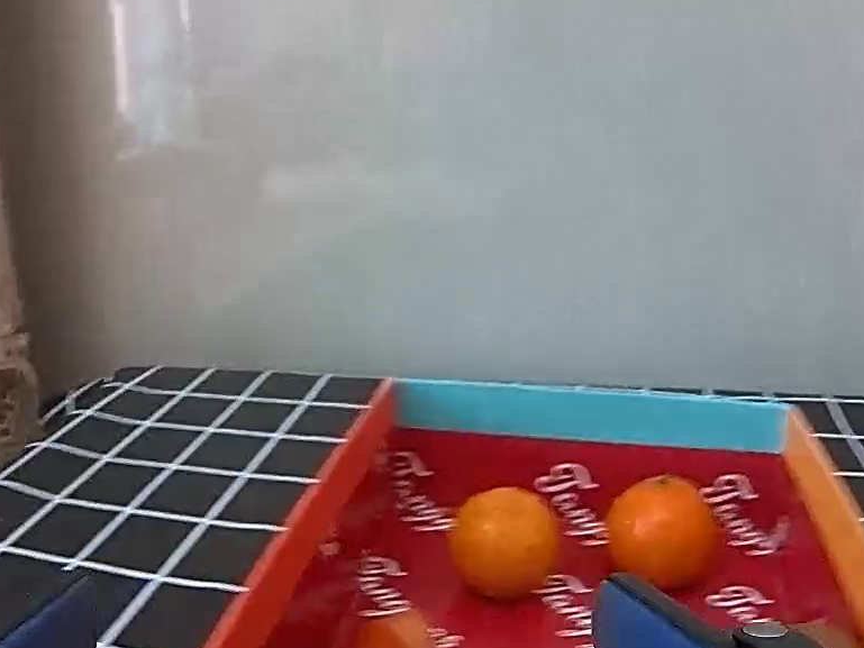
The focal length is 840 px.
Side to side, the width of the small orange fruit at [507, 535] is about 1.5 inches.
